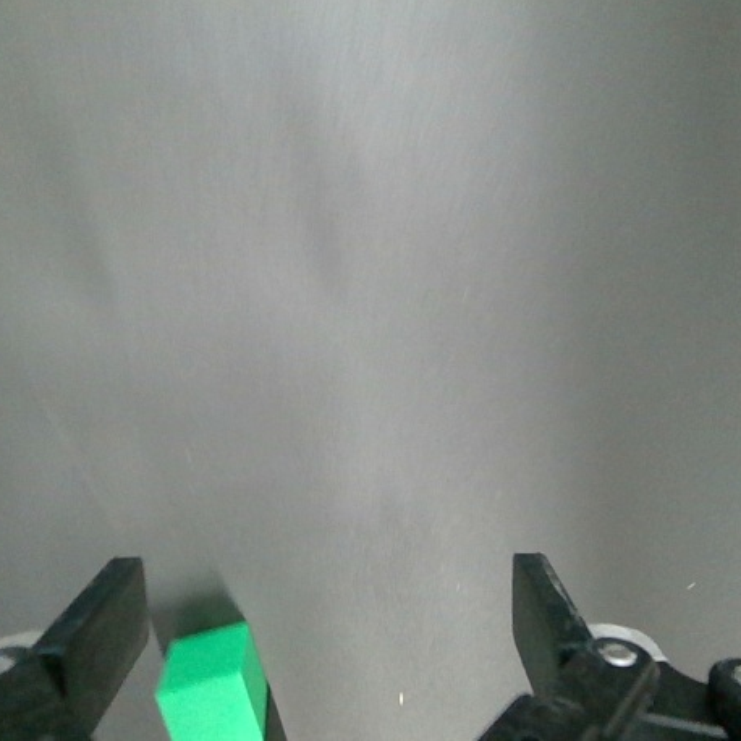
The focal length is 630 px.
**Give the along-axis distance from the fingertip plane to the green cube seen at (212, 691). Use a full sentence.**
Counting only the direction the gripper points, the green cube seen at (212, 691) is ahead of the jaw tips by 3.3 inches.

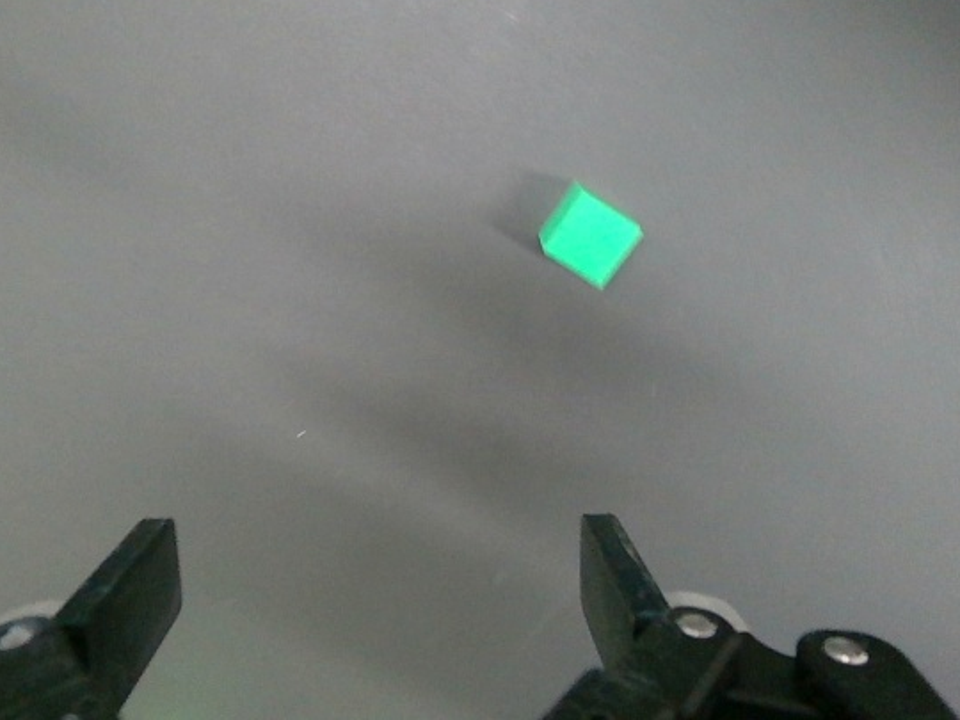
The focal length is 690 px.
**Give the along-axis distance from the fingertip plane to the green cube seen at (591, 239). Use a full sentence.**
Counting only the direction the gripper points, the green cube seen at (591, 239) is ahead of the jaw tips by 7.2 inches.

